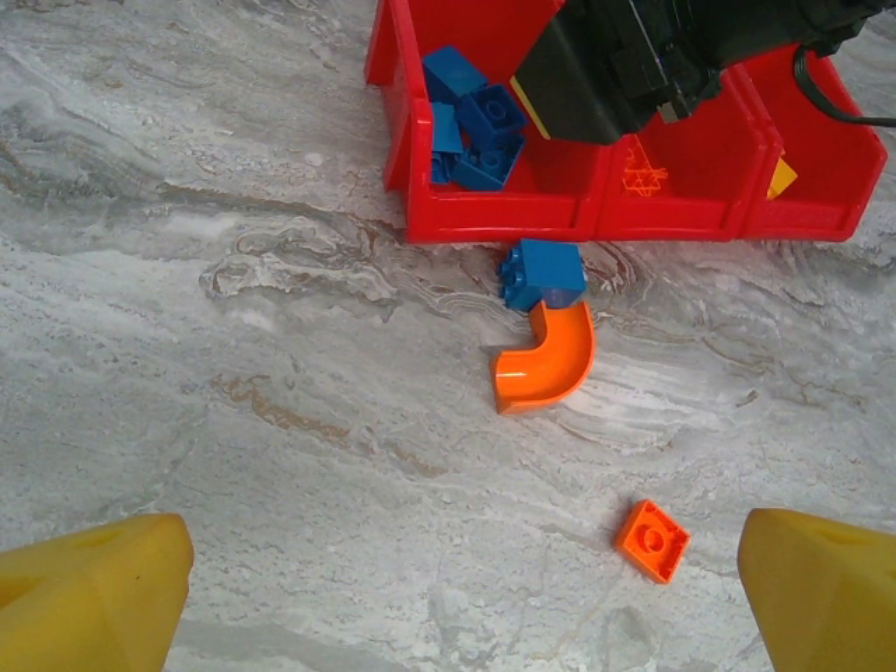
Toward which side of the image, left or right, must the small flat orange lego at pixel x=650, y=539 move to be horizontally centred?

left

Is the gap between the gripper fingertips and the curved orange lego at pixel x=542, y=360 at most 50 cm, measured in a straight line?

yes

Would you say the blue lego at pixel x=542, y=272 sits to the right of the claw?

yes

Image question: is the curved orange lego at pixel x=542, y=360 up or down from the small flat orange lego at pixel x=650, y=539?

up

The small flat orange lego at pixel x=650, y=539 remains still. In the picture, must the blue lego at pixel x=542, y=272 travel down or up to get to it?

down

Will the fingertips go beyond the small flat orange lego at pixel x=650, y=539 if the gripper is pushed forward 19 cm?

yes

